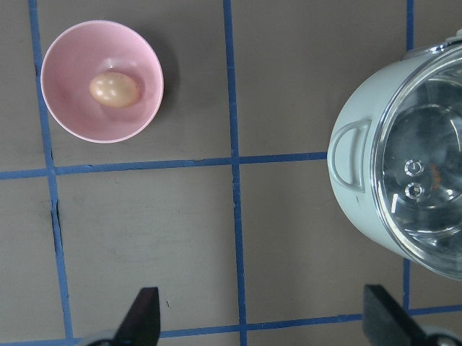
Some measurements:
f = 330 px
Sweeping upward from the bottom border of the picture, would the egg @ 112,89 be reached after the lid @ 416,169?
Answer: Yes.
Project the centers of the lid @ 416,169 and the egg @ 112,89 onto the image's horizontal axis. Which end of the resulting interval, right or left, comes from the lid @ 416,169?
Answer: Right.
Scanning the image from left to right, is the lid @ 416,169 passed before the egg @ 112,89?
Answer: No.
